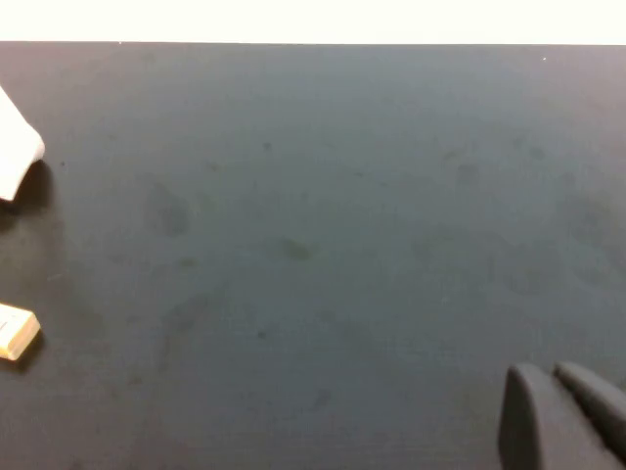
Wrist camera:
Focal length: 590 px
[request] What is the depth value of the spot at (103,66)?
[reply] 51.3 centimeters.
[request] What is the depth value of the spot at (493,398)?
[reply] 28.3 centimeters.
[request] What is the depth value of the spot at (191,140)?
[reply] 43.5 centimeters.
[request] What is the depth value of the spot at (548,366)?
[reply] 29.7 centimeters.
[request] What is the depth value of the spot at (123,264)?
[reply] 33.9 centimeters.
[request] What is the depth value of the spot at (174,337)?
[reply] 30.3 centimeters.
